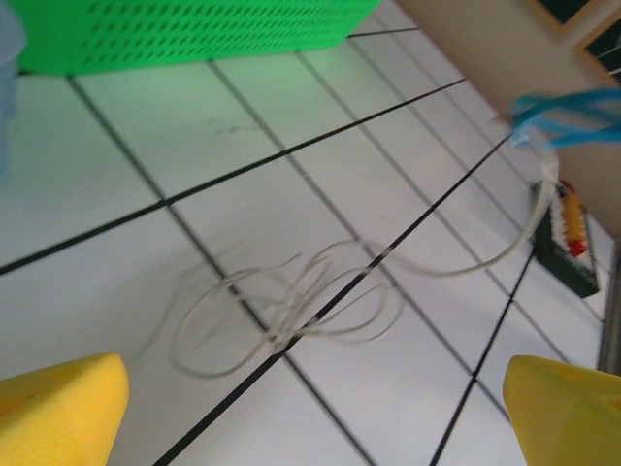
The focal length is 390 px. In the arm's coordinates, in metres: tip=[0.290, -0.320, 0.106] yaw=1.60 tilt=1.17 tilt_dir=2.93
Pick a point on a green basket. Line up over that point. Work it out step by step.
Green basket: pixel (76, 36)
Where the gripper would land: (201, 435)
Offset right in the picture ≈ -0.104 m
Offset up in the picture ≈ 0.158 m
Picture right, in the arm's axes = (cos(yaw), sin(yaw)) = (cos(1.60), sin(1.60)) = (-0.029, 1.000)
Picture up, in the arm's axes = (-sin(yaw), cos(yaw)) = (-1.000, -0.029)
Move = offset right × picture right + offset up × picture up = -0.104 × (-0.029, 1.000) + 0.158 × (-1.000, -0.029) = (-0.155, -0.109) m
Goal = tip + move = (0.290, -0.320) + (-0.155, -0.109) = (0.135, -0.429) m
Distance to move = √((-0.155)² + (-0.109)²) = 0.189 m
Lined up to begin with (within 0.02 m)? 0.189 ≥ 0.02, so no
